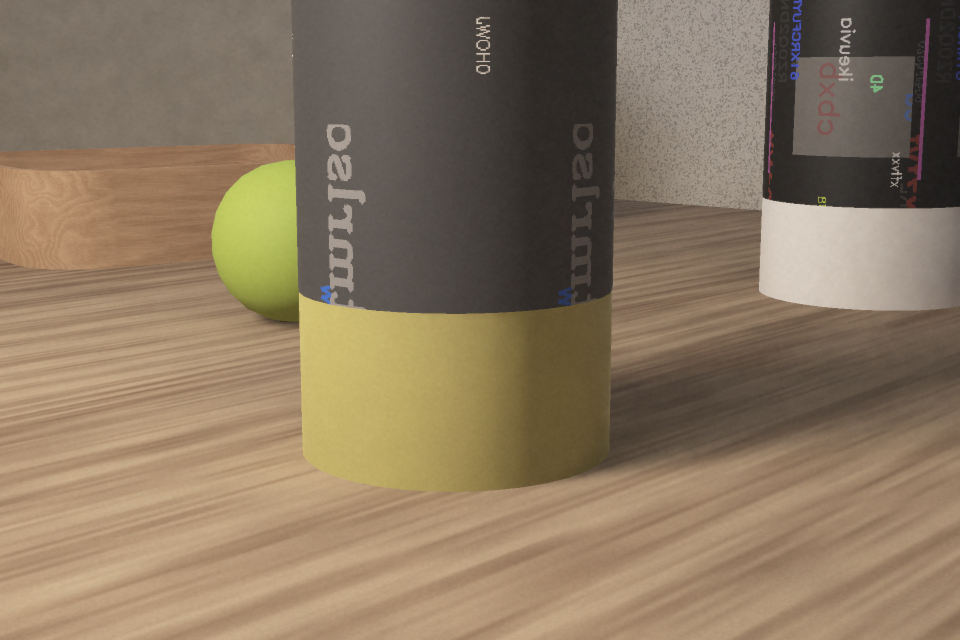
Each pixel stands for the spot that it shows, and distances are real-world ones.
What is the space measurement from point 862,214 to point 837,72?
0.06m

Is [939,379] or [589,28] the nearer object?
[589,28]

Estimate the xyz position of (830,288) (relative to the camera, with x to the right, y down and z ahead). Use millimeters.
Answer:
(139, -12, 528)

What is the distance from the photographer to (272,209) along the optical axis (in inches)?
18.40

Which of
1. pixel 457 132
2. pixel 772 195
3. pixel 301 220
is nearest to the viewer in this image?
pixel 457 132

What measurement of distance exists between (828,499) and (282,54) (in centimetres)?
310.3

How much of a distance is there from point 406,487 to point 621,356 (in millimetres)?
156

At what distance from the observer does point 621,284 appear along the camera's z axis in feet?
1.93

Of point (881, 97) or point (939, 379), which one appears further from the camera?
point (881, 97)

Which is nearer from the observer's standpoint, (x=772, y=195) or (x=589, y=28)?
(x=589, y=28)

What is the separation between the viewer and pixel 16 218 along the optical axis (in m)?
0.64

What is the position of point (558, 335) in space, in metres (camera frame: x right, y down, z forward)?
(0.017, 0.003, 0.297)

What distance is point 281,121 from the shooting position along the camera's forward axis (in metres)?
3.29

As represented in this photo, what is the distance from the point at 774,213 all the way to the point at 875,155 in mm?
51

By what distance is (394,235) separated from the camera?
287 mm

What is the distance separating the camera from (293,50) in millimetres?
305

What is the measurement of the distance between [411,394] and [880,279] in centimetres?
28.7

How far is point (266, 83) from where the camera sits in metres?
3.27

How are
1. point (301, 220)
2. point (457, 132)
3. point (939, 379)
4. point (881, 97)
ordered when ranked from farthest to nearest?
point (881, 97) > point (939, 379) > point (301, 220) > point (457, 132)

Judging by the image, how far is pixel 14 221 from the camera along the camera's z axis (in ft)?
2.11

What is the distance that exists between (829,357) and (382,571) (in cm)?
23.3

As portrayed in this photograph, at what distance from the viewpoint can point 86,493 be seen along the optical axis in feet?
0.96

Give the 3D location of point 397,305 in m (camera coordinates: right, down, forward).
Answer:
(-0.018, -0.003, 0.289)
